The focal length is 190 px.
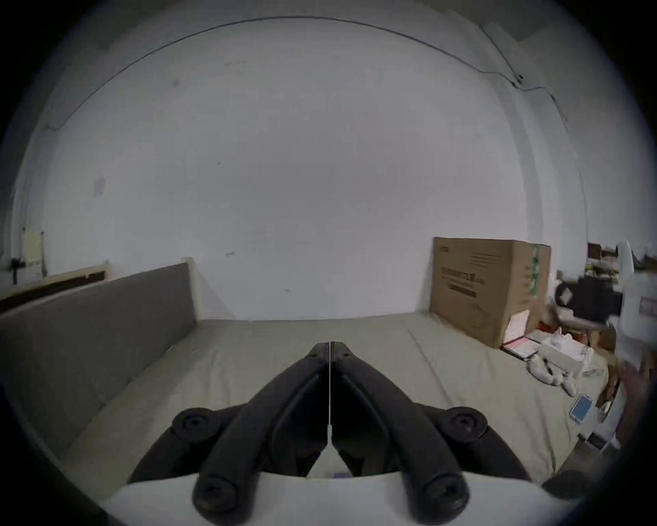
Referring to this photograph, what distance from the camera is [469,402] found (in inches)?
14.77

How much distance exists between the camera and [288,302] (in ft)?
3.558

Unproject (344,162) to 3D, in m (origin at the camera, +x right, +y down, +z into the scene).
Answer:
(0.090, -0.587, 1.028)

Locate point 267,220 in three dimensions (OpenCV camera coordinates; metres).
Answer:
(-0.337, -0.236, 1.013)

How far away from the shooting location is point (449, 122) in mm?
1075

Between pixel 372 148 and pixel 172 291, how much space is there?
1357 mm

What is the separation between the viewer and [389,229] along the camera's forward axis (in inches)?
43.90

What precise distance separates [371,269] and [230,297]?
0.842m

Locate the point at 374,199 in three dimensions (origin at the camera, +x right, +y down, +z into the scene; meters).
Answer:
(0.265, -0.377, 1.080)

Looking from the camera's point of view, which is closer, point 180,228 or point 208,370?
point 208,370

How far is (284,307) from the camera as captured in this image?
3.556 ft

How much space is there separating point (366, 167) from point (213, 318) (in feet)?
4.256

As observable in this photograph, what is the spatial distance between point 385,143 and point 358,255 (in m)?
0.738

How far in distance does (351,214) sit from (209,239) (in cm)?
82.9

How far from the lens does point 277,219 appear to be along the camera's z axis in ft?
3.347

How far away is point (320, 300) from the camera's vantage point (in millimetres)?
1107

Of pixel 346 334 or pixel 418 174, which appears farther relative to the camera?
pixel 418 174

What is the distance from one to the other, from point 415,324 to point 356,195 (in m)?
0.806

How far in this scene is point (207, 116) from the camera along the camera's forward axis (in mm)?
857

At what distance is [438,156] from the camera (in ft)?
3.607

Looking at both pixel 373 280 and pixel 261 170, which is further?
pixel 373 280
